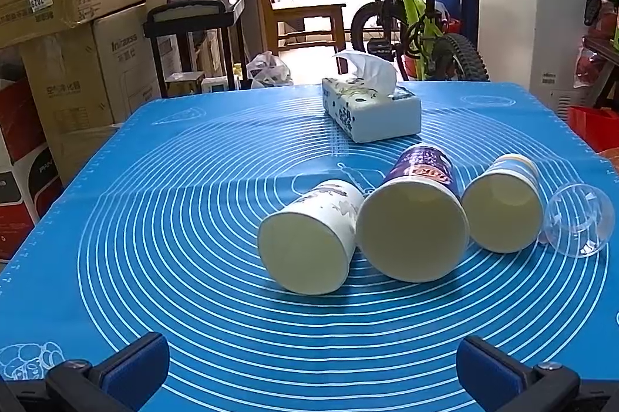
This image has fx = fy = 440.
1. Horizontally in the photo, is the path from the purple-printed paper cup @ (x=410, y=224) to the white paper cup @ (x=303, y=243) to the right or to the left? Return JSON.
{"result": "left"}
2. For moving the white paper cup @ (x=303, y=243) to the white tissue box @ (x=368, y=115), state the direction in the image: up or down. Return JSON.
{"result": "up"}
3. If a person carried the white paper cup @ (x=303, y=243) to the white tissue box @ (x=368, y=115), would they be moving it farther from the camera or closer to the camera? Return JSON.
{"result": "farther"}
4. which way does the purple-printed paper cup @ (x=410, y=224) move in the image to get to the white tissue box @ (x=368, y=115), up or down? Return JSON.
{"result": "up"}
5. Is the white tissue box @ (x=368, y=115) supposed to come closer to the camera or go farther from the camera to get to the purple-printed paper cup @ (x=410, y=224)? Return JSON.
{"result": "closer"}
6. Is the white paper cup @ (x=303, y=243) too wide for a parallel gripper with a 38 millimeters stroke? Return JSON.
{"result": true}
